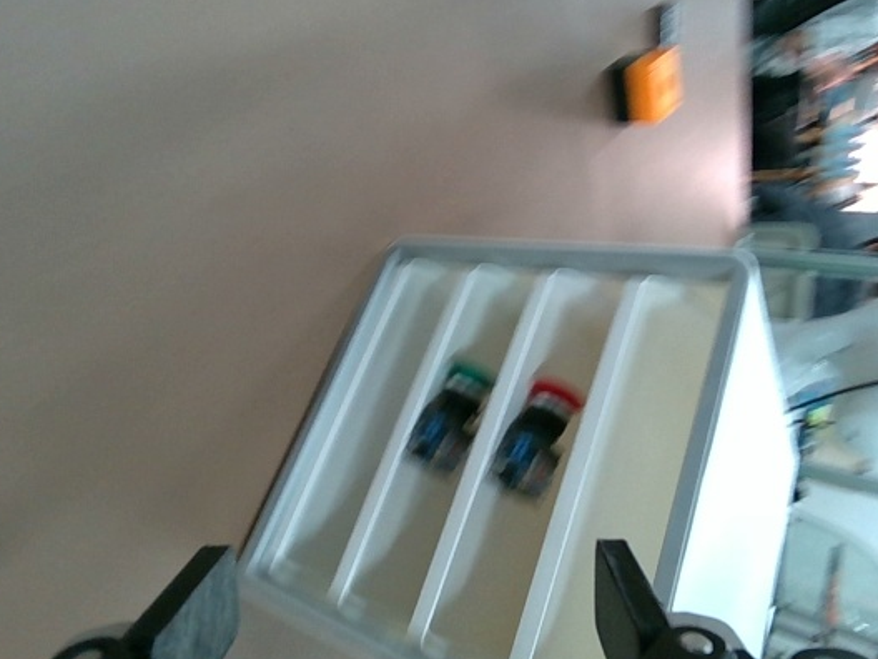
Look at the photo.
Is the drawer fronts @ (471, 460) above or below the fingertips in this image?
above
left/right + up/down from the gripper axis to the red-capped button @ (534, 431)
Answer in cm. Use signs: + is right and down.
6.0, 3.7
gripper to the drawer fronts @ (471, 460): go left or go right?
right
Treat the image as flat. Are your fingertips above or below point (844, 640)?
above
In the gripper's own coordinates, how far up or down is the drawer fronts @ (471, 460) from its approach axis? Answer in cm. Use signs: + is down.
5.0
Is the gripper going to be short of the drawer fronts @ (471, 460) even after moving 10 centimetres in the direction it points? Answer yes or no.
yes
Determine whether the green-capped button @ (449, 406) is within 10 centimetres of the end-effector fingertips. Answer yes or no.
no
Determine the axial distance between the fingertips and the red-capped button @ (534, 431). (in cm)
26.1
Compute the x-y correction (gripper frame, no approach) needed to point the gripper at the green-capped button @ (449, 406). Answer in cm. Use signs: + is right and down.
0.3, 2.6
